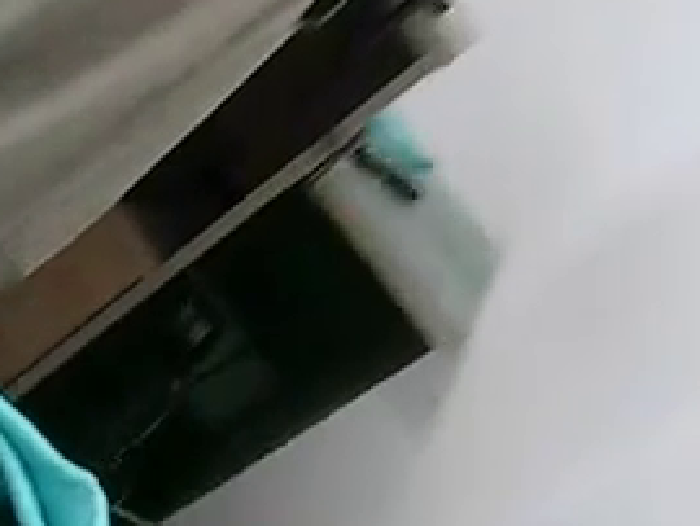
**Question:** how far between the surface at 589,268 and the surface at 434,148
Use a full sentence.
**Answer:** Going straight from the surface at 589,268 to the surface at 434,148 covers 26cm.

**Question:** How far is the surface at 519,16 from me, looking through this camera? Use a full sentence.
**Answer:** The camera depth at the surface at 519,16 is 163cm.

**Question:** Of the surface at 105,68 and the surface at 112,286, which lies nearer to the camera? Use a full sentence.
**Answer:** Of the surface at 105,68 and the surface at 112,286, the shallower in depth is the surface at 105,68.

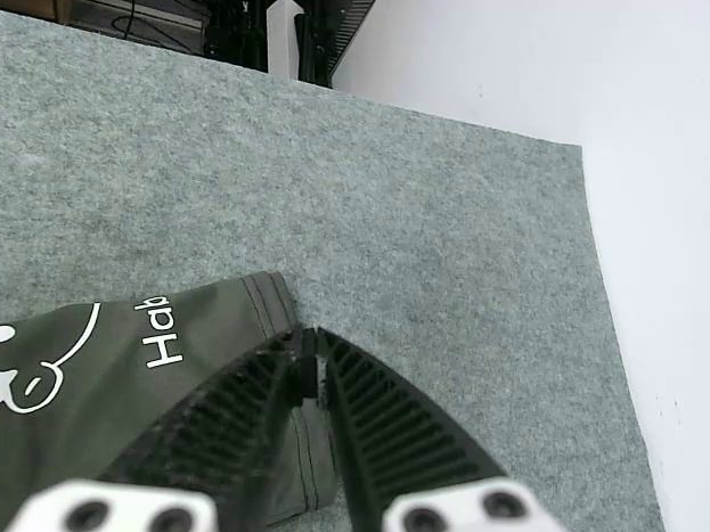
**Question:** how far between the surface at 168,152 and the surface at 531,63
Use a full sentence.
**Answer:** Going straight from the surface at 168,152 to the surface at 531,63 covers 42cm.

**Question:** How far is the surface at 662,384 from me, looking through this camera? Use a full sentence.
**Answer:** The camera depth at the surface at 662,384 is 43cm.

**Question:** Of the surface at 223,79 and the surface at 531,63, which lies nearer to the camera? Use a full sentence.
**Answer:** Of the surface at 223,79 and the surface at 531,63, the shallower in depth is the surface at 223,79.

